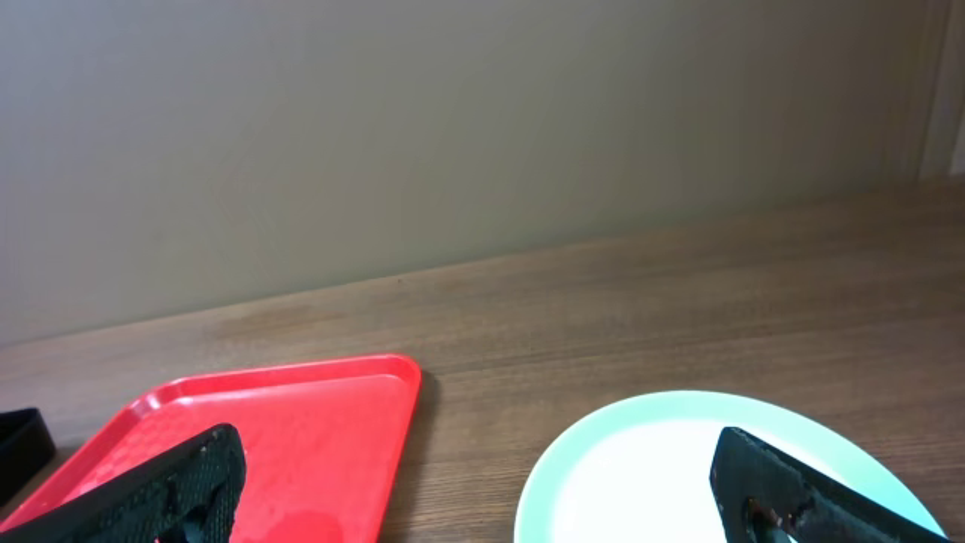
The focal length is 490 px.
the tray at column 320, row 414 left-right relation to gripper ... left
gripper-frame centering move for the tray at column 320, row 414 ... 13.5 cm left; 21.2 cm down
